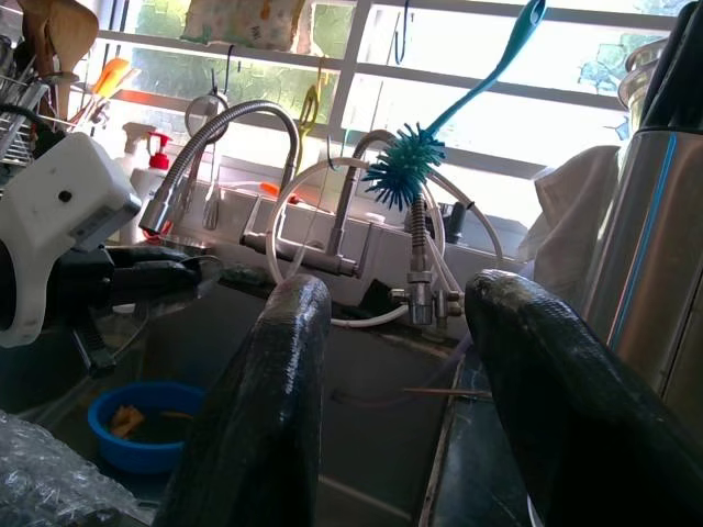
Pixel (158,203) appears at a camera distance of 0.467 m.
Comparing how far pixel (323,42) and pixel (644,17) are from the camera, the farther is pixel (323,42).
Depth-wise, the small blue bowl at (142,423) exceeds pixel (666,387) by 0.319 m.
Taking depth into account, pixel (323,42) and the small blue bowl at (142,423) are 0.631 m apart.
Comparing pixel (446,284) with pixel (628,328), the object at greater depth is pixel (446,284).
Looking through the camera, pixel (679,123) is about 0.279 m away.
